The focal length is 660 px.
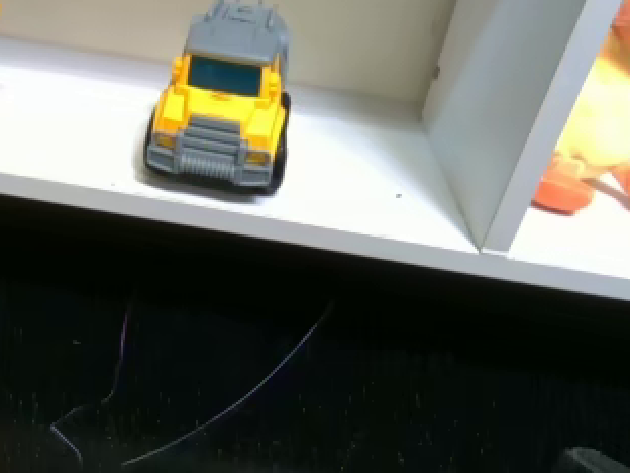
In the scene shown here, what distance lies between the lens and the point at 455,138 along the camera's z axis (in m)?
0.378

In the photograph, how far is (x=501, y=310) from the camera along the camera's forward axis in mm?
459

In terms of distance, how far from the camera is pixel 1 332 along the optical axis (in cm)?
32.5

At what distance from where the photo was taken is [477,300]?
46.6 centimetres

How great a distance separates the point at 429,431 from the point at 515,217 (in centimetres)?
11.5

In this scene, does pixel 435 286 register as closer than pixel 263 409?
No

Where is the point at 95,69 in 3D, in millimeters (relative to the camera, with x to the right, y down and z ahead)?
(-142, -109, 415)

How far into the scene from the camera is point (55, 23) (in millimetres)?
434

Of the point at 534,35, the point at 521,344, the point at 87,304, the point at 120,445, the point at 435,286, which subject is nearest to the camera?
the point at 120,445

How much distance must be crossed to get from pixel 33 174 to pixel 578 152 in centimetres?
27.4

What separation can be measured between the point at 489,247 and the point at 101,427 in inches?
7.65

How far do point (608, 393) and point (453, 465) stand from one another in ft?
0.431

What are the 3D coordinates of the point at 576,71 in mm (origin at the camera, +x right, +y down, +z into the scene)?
(99, -63, 282)

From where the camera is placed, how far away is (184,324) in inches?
14.56

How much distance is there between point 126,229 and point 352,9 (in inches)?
8.14

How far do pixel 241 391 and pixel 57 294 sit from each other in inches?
4.97

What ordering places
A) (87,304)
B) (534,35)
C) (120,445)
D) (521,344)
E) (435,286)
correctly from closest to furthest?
(120,445) → (534,35) → (87,304) → (521,344) → (435,286)

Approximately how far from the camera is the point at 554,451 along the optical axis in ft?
1.143

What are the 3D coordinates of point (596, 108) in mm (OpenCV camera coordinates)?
(140, -64, 371)

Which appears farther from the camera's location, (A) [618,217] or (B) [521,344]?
(B) [521,344]

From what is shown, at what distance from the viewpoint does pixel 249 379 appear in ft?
1.122

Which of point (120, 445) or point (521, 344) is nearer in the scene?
point (120, 445)

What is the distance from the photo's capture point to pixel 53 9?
0.430 meters
